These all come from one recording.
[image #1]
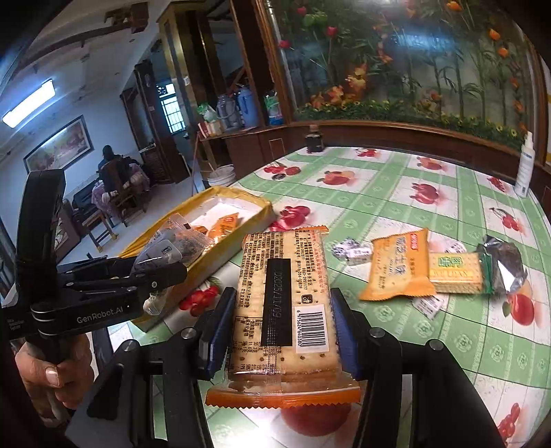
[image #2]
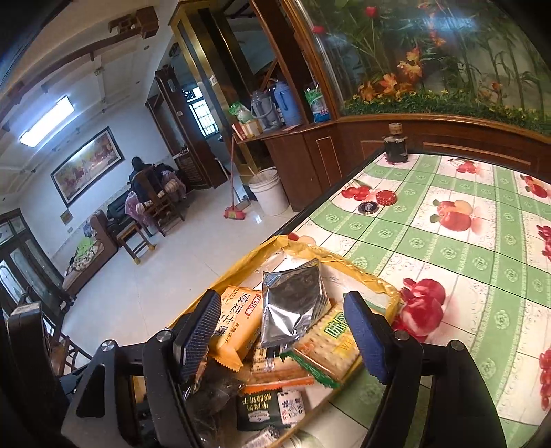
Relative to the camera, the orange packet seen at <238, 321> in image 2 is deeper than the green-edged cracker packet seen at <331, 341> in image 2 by 2.0 inches.
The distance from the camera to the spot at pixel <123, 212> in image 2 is 140.1 inches.
